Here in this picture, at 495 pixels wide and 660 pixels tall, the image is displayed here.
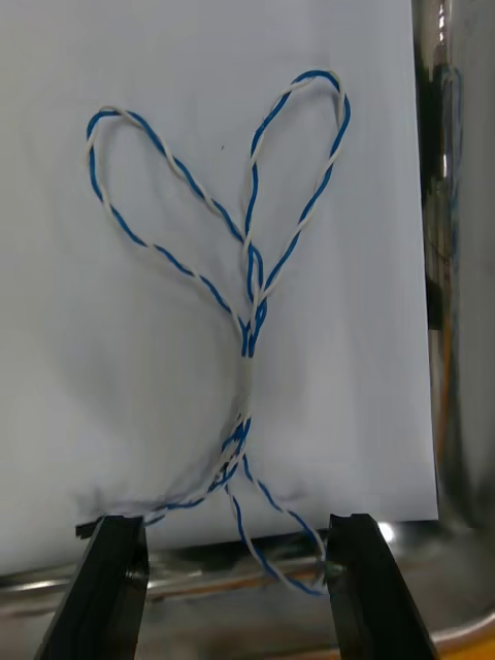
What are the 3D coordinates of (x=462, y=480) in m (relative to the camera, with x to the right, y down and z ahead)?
(0.071, 0.048, 0.128)

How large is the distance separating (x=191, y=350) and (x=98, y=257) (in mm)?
37

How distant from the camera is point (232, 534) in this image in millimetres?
144

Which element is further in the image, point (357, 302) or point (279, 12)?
point (357, 302)

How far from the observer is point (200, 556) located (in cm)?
14.5

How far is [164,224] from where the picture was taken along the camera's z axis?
0.108 m

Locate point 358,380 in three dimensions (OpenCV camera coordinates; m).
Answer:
(0.036, 0.015, 0.123)

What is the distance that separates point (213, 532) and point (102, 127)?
132 millimetres

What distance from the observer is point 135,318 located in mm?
116

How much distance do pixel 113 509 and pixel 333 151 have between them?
132 mm

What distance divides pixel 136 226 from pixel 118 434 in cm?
6.6

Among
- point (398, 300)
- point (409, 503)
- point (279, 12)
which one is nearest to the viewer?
point (279, 12)

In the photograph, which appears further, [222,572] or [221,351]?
[222,572]

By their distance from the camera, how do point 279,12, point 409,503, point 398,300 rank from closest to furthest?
point 279,12 → point 398,300 → point 409,503

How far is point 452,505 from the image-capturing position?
13.3 centimetres

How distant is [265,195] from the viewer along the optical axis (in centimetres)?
10.5

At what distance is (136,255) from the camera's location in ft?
0.362

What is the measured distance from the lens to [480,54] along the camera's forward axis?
0.085 meters

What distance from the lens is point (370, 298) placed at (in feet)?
0.377

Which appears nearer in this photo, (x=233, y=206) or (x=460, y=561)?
(x=233, y=206)

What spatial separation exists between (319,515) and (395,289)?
0.082 meters

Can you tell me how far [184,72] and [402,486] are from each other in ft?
0.458

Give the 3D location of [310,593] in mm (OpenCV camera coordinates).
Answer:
(24, 88, 134)
